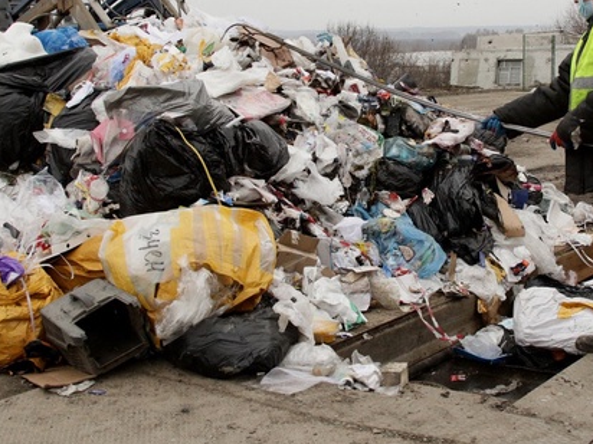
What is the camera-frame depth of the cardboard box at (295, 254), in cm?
455.5
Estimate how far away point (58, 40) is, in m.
6.309
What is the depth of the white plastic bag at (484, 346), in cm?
471.5
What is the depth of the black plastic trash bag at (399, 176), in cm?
563.7
